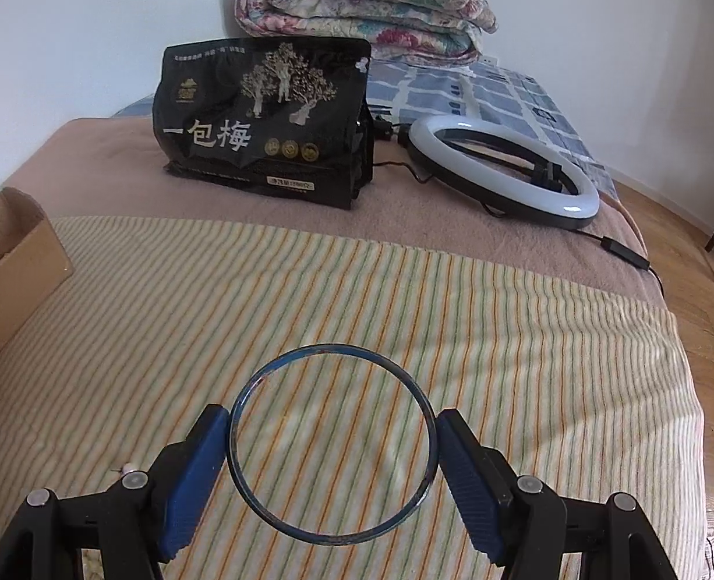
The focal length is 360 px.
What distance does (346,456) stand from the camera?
0.172 m

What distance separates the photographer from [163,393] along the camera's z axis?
0.599 feet

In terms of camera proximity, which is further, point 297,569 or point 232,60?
point 232,60

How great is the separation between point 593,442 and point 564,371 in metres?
0.054

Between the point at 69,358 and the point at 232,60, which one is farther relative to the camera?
the point at 232,60

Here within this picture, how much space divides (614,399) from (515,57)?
4.649 ft

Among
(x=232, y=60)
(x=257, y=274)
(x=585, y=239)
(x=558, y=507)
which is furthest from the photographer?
(x=585, y=239)

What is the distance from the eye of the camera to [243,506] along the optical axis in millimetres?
148

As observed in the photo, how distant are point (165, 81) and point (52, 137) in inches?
15.52

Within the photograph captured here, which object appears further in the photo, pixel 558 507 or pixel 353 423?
pixel 353 423

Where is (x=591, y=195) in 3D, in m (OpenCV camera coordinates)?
(0.282, -0.118, 0.353)

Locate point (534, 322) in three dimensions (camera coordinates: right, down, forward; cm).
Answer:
(13.1, 2.2, 24.1)

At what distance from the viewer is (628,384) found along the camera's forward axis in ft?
0.680

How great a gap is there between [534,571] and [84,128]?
756 millimetres

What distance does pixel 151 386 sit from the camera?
0.185 m

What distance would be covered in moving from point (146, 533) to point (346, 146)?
0.284m

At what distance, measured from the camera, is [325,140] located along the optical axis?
0.282 meters

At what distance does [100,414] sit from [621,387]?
35.6 cm

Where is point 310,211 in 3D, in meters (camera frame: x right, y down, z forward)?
(-0.041, -0.071, 0.316)

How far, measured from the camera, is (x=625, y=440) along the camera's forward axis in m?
0.177

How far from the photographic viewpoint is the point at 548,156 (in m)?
0.430

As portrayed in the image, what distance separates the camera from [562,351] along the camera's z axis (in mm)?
223

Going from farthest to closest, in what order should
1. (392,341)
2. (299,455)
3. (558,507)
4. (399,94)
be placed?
(399,94), (392,341), (299,455), (558,507)
